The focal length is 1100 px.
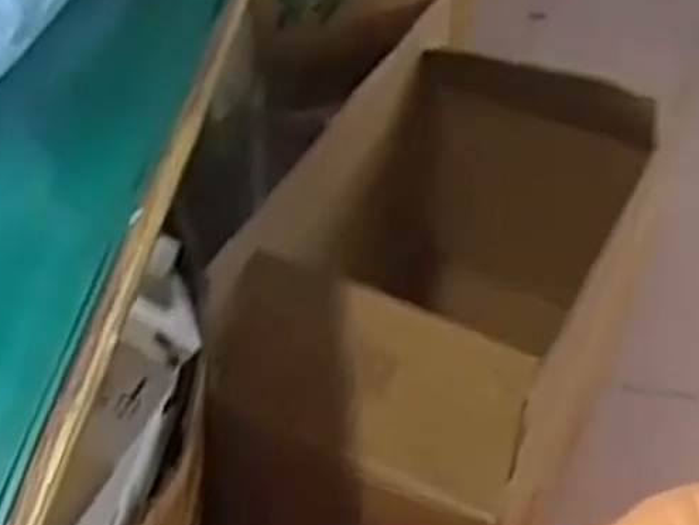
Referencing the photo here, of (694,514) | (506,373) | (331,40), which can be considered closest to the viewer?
(694,514)

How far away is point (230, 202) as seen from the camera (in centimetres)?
115.5

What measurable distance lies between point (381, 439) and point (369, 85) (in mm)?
460

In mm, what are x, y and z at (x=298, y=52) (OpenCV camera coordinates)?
(-64, -267, 1382)

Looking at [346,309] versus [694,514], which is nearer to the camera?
[694,514]

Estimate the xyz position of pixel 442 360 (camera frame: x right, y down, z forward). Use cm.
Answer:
(8.2, 8.5, 96.6)

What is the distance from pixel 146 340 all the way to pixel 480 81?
583 millimetres

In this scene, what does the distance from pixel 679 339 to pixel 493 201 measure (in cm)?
35.7

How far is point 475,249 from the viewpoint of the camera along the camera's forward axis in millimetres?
1465

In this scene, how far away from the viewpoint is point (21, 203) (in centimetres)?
62.4

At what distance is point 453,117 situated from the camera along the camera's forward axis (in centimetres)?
131.8

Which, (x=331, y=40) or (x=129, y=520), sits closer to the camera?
(x=129, y=520)

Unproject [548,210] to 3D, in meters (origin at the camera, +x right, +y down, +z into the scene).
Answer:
(0.260, -0.068, 1.422)

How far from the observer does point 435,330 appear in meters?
0.957

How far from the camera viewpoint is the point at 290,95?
1.477m

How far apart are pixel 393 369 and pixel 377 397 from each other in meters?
0.034

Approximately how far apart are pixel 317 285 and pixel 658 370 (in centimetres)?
70.1

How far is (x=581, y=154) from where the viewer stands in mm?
1364

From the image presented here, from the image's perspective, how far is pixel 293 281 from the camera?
3.290 feet

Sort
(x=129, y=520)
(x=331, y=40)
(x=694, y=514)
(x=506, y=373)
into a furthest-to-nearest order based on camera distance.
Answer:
1. (x=331, y=40)
2. (x=506, y=373)
3. (x=129, y=520)
4. (x=694, y=514)

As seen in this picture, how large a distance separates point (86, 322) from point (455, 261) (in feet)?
3.349

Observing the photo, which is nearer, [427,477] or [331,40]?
[427,477]

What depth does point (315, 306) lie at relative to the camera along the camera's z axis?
39.61 inches
